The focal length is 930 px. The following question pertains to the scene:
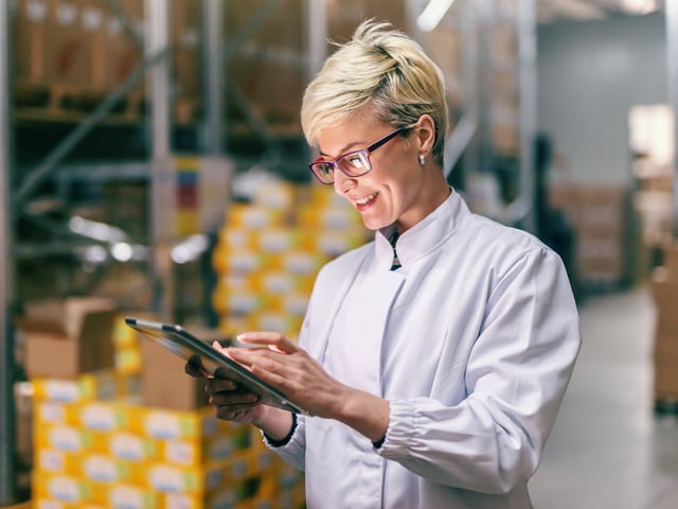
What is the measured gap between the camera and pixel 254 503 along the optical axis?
3914 mm

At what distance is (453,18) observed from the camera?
883 centimetres

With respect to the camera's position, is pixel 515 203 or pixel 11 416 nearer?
pixel 11 416

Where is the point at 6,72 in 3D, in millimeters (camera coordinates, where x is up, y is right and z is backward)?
(815, -1489, -4180)

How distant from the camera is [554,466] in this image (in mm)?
5367

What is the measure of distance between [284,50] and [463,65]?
2514 mm

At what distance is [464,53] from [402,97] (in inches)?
297

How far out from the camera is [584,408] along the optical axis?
22.4 ft

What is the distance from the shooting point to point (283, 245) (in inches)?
196

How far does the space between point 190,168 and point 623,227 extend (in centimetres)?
1023

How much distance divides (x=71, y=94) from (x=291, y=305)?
1769 mm

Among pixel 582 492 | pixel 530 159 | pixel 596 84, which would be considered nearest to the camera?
pixel 582 492

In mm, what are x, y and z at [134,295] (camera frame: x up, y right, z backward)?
(-284, -1426, -6484)

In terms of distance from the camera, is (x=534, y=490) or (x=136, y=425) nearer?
(x=136, y=425)

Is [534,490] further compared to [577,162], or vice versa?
[577,162]

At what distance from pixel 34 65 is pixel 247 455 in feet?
8.46

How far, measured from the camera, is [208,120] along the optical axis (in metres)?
5.92

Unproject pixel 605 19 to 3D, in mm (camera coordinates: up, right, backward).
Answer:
(4217, 4788, -16750)

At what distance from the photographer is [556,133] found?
56.5 feet

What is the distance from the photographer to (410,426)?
58.1 inches

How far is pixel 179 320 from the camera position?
5.79 meters

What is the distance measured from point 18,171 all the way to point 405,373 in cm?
566

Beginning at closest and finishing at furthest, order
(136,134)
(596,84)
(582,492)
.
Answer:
(582,492) < (136,134) < (596,84)
